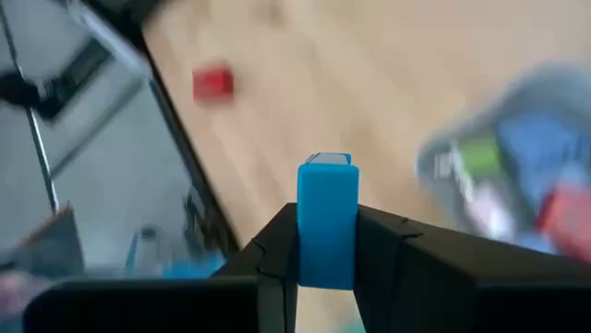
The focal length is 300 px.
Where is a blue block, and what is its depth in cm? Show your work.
Pixel: (327, 174)
Edge pixels: (297, 221), (355, 221)
Size in the image = 355 − 297 = 58 px
Real size ≈ 1.7 cm
Depth = focal length × real size ÷ size in the image = 300 × 1.7 ÷ 58 = 8.8 cm
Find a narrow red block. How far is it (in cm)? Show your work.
Pixel: (212, 78)
Edge pixels: (193, 84), (233, 84)
Size in the image = 233 − 193 = 40 px
Real size ≈ 6.0 cm
Depth = focal length × real size ÷ size in the image = 300 × 6.0 ÷ 40 = 45.0 cm
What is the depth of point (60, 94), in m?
0.617
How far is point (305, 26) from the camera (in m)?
0.416
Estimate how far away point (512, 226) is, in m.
0.252
